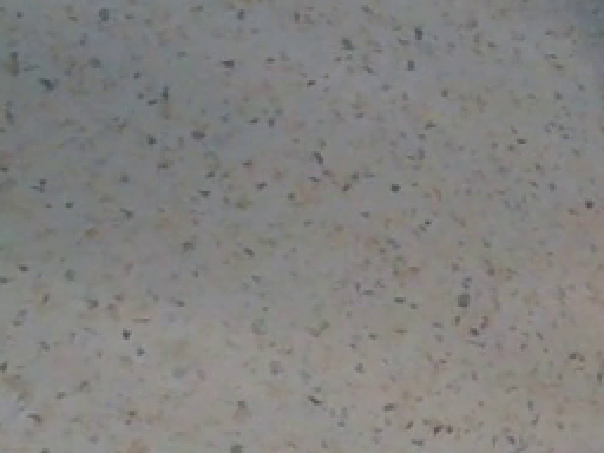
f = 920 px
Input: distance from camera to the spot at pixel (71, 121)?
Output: About 23.5 centimeters.
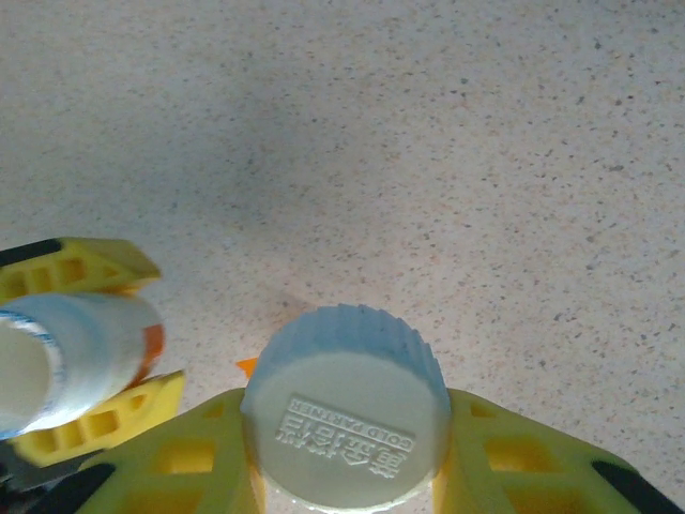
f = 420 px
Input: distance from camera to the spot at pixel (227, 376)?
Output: About 36.0 centimeters.
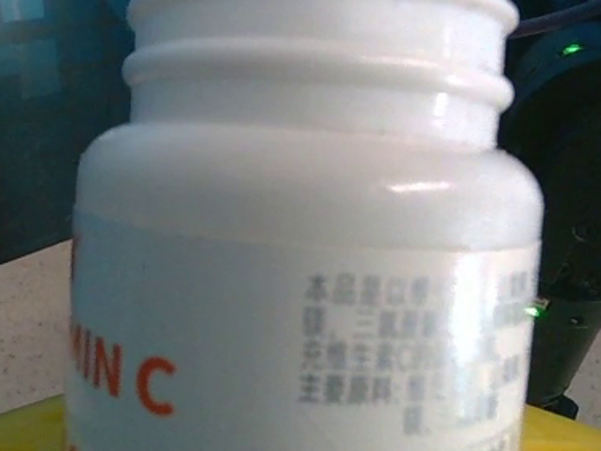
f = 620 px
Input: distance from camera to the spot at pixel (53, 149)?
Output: About 52.5 centimeters.
